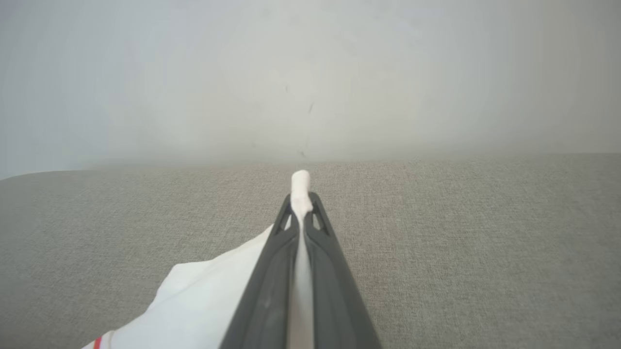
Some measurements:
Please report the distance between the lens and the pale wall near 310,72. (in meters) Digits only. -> 0.305
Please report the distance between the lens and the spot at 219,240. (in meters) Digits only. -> 0.195
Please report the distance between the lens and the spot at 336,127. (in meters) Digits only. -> 0.352
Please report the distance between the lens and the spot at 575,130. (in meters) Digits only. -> 0.321
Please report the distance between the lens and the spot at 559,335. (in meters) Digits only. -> 0.126
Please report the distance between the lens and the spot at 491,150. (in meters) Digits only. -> 0.355
